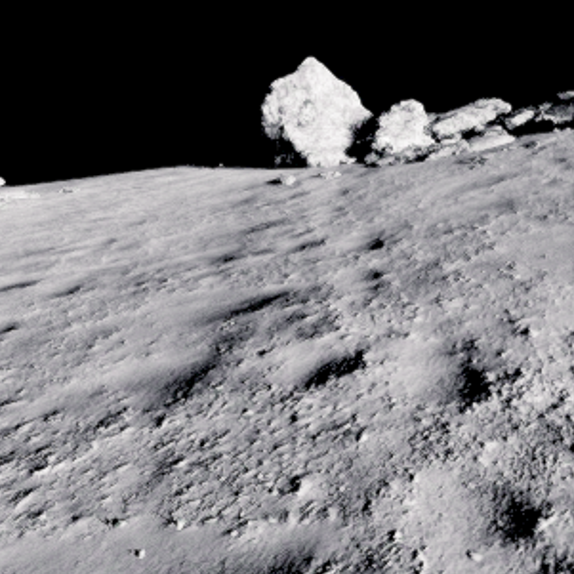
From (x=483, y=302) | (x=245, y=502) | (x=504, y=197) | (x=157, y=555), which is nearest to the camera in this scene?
(x=157, y=555)

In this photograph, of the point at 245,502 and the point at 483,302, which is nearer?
the point at 245,502

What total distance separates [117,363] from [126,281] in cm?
305

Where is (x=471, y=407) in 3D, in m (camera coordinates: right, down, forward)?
(1.17, 0.73, 3.93)

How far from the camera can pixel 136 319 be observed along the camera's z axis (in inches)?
263

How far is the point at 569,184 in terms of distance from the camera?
9238mm

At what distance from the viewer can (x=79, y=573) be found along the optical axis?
3.01 m

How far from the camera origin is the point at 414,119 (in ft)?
51.3

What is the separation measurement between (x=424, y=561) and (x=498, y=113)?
54.6 feet

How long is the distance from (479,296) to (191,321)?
2840 mm

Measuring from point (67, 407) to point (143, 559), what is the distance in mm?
2118

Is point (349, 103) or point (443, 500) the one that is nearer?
point (443, 500)

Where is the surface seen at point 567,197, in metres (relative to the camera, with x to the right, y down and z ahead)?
(4.01, -1.31, 8.46)

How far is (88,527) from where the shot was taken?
3355 millimetres

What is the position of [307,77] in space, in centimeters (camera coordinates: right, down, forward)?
(62, -613, 1702)

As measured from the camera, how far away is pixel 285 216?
1103 centimetres

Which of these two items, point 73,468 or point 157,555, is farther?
point 73,468

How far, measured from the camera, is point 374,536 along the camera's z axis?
114 inches

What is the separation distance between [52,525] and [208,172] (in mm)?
14688

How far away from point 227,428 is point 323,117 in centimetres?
1375

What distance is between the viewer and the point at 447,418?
12.6ft

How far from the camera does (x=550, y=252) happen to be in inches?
251

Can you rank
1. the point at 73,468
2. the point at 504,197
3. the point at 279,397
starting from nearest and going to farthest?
the point at 73,468 < the point at 279,397 < the point at 504,197
